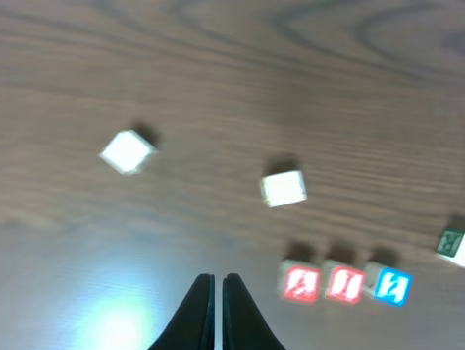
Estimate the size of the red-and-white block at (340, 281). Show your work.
True size: about 3.4 cm
Endpoints: (326, 278), (362, 287)
Size in the image = sqrt((362 - 326)^2 + (287 - 278)^2) = 37 px
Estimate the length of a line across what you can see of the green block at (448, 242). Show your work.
True size: about 2.8 cm
Endpoints: (444, 254), (455, 229)
Size in the image = sqrt((455 - 444)^2 + (254 - 229)^2) = 27 px
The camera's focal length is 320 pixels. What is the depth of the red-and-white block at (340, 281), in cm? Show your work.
Depth = focal length * true size / size in the image = 320 * 3.4 / 37 = 29.4 cm
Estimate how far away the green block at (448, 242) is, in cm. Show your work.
Depth = focal length * true size / size in the image = 320 * 2.8 / 27 = 33.2 cm
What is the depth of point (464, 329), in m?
0.330
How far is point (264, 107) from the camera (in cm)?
34.0
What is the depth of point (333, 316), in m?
0.329
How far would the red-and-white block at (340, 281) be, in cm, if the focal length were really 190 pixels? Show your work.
Depth = focal length * true size / size in the image = 190 * 3.4 / 37 = 17.5 cm
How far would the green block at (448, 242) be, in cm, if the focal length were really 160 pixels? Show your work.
Depth = focal length * true size / size in the image = 160 * 2.8 / 27 = 16.6 cm
